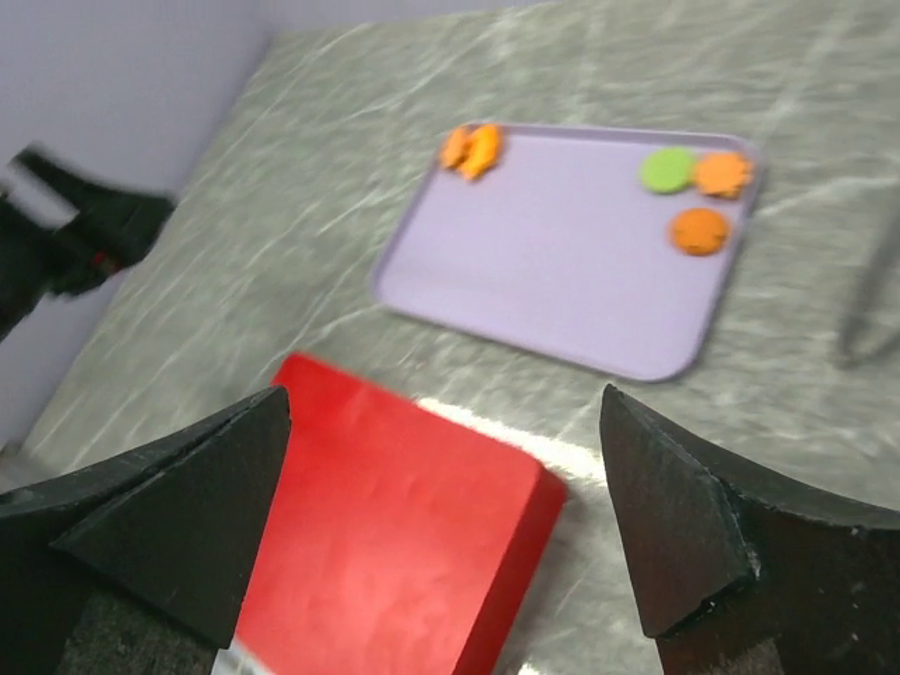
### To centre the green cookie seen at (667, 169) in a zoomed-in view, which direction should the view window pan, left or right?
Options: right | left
right

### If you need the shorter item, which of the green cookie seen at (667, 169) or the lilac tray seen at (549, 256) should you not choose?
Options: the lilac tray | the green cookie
the lilac tray

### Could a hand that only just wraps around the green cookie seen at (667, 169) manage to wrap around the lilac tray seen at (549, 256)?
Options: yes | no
no

